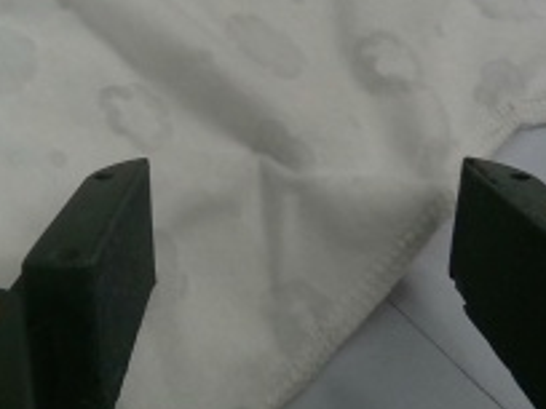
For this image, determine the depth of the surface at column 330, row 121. 123 millimetres
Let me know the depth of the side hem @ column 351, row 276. 113 millimetres
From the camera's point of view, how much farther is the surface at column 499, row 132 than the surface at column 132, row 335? 53 millimetres
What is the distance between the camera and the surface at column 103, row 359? 68 millimetres
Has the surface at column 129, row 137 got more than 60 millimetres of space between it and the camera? Yep
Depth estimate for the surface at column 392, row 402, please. 112 millimetres
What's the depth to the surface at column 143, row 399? 104 millimetres
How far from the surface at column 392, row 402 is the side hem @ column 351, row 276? 24 millimetres
